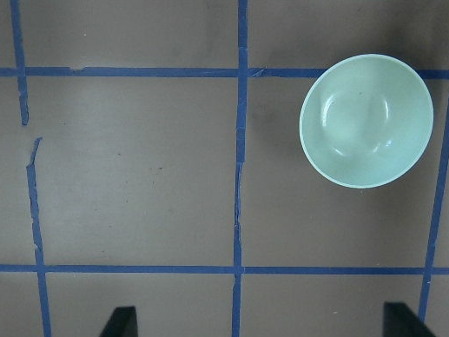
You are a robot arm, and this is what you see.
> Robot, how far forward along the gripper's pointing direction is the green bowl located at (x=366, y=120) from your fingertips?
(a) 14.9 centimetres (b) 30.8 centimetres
(b) 30.8 centimetres
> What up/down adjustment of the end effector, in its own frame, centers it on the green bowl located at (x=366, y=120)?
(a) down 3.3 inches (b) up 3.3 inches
(b) up 3.3 inches
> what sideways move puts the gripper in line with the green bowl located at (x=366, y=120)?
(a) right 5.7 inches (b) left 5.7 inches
(a) right 5.7 inches
